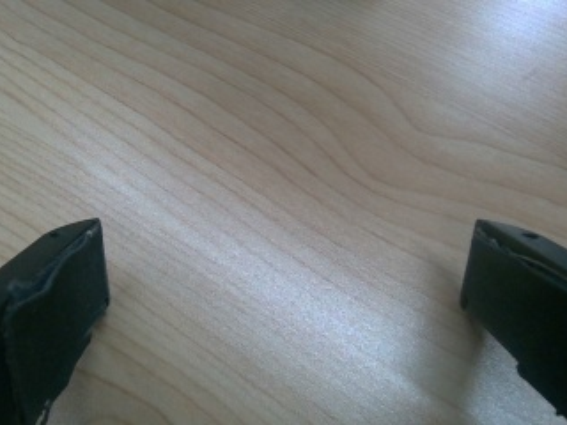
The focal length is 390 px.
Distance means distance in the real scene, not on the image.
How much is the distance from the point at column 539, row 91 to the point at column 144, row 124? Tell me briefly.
Best guess: 5.3 inches.
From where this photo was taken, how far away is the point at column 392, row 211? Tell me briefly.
4.4 inches, roughly.
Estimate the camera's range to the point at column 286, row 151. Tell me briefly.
Close to 4.7 inches.
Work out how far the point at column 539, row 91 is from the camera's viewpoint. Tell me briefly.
Roughly 5.5 inches from the viewpoint.
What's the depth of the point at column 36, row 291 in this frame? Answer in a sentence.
I'd say 2.2 inches.
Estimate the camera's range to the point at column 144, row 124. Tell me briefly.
Maybe 4.7 inches.
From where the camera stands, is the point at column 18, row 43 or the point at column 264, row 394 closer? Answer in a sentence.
The point at column 264, row 394 is closest.
